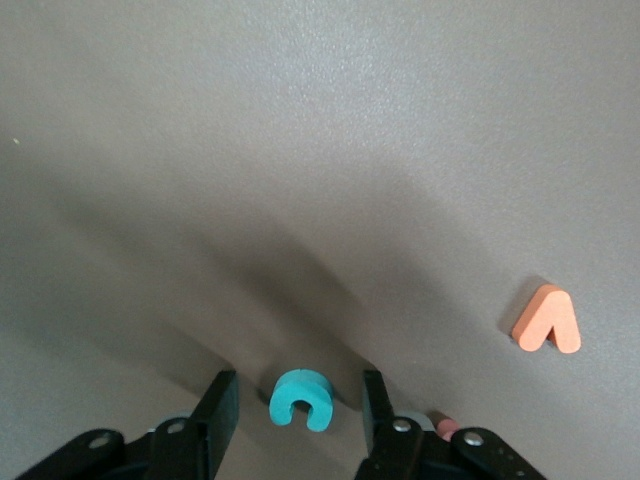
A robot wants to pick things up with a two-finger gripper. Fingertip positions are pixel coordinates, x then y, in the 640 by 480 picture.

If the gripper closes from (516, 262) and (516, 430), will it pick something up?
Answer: No

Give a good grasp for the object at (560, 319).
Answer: [[514, 384], [579, 244]]

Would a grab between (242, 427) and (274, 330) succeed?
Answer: No

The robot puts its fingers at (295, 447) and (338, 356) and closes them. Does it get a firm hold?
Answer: Yes

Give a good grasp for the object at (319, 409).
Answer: [[244, 386], [360, 407]]

